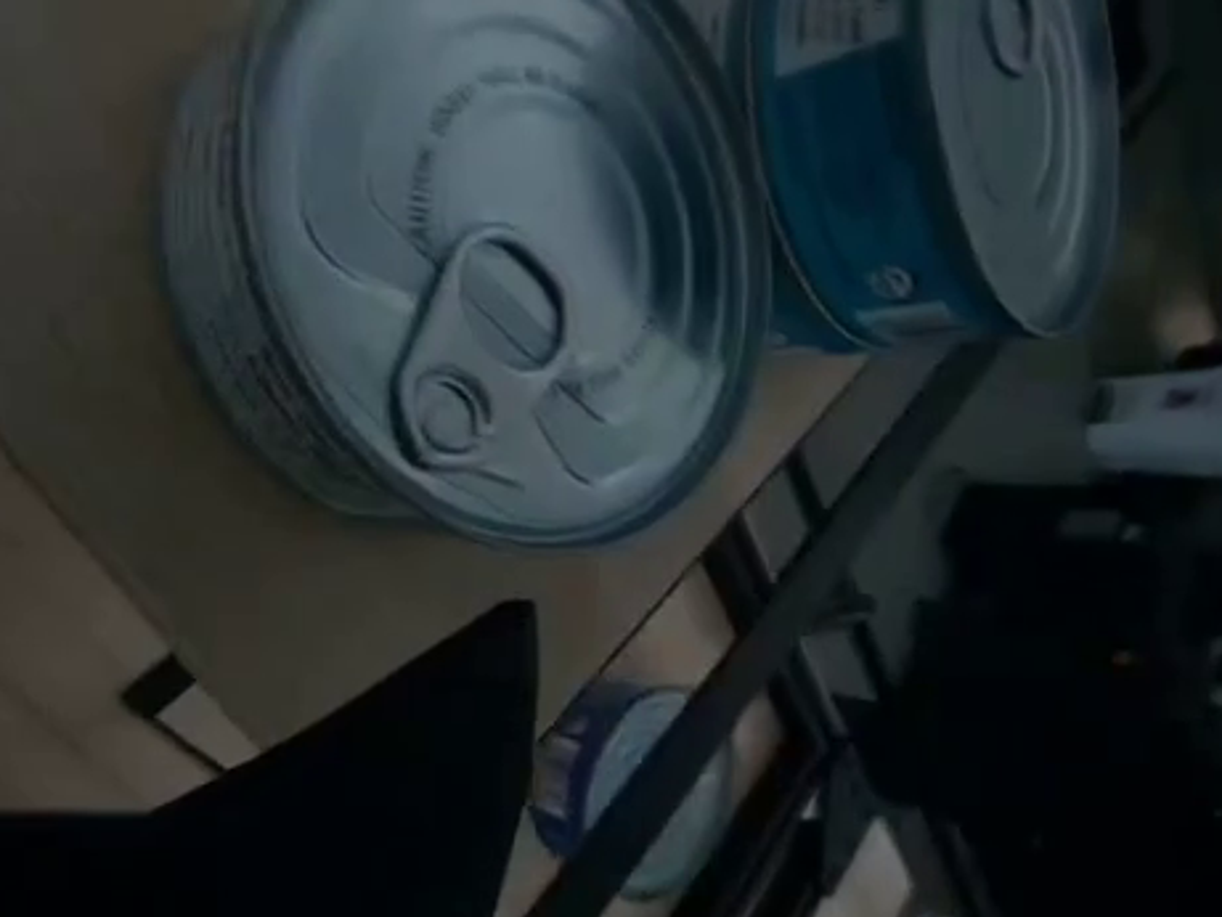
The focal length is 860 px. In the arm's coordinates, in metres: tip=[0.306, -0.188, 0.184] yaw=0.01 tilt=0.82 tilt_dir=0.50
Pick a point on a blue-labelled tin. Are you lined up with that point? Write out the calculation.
Blue-labelled tin: at (934, 104)
Where the gripper would land if lowered straight down: (505, 588)
Offset right in the image ≈ 0.031 m
Offset up in the image ≈ 0.073 m
Image right, in the arm's axes = (cos(yaw), sin(yaw)) = (cos(0.01), sin(0.01)) = (1.000, 0.010)
Image up, in the arm's axes = (-sin(yaw), cos(yaw)) = (-0.010, 1.000)
Move = offset right × image right + offset up × image up = 0.031 × (1.000, 0.010) + 0.073 × (-0.010, 1.000) = (0.030, 0.073) m
New position = tip + move = (0.306, -0.188) + (0.030, 0.073) = (0.336, -0.115) m
Distance to move = √(0.030² + 0.073²) = 0.079 m
Lined up (within 0.02 m)? 0.079 ≥ 0.02, so no
